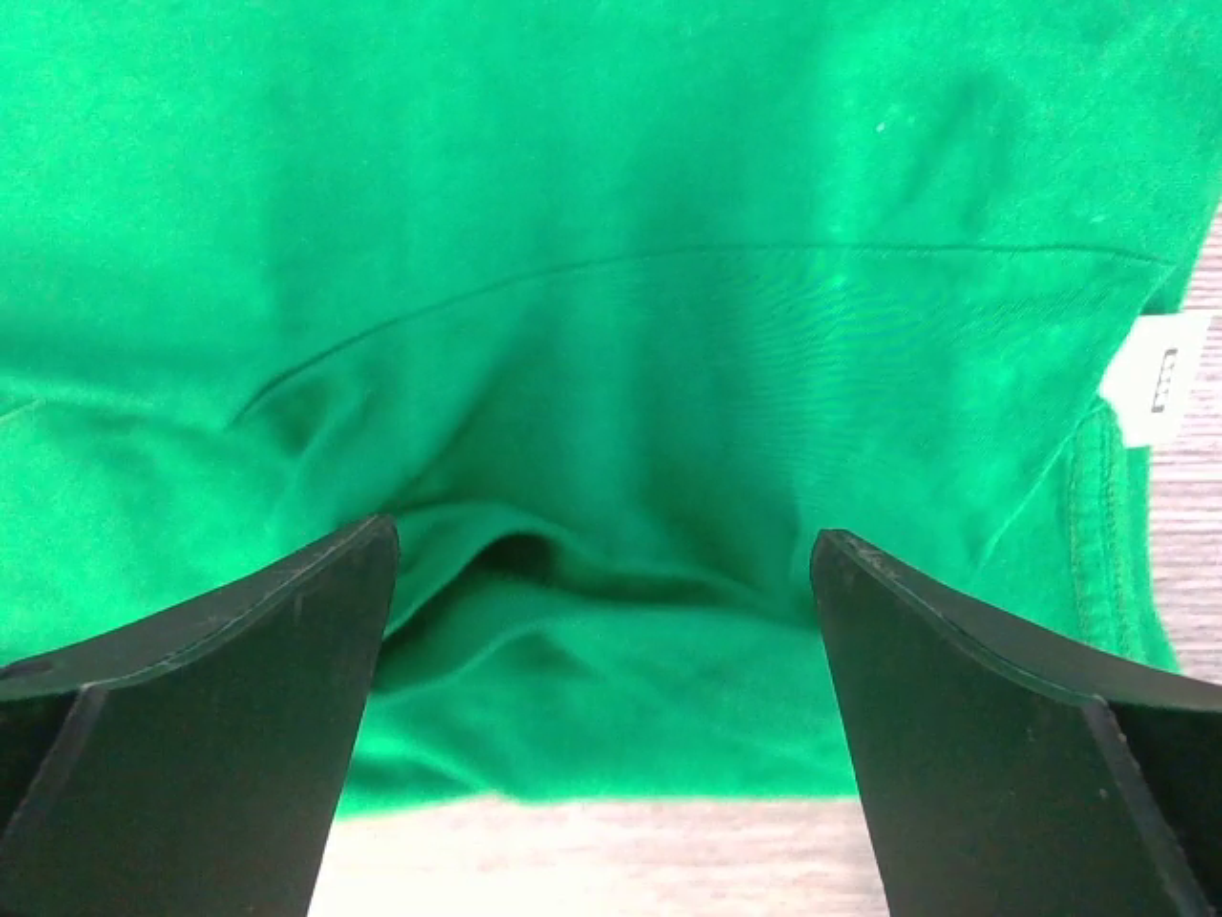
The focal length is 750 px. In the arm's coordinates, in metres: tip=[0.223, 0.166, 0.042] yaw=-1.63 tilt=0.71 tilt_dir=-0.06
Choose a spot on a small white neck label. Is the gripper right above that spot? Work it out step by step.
Small white neck label: pixel (1161, 377)
Where the gripper would land: (601, 521)
Offset right in the image ≈ 0.127 m
Offset up in the image ≈ 0.034 m
Image right, in the arm's axes = (cos(yaw), sin(yaw)) = (cos(-1.63), sin(-1.63)) = (-0.059, -0.998)
Image up, in the arm's axes = (-sin(yaw), cos(yaw)) = (0.998, -0.059)
Move = offset right * image right + offset up * image up = 0.127 * (-0.059, -0.998) + 0.034 * (0.998, -0.059) = (0.026, -0.129) m
New position = tip + move = (0.223, 0.166) + (0.026, -0.129) = (0.249, 0.037) m
Length of the move = sqrt(0.026^2 + (-0.129)^2) = 0.132 m
Lined up (within 0.02 m)? 0.132 >= 0.02, so no
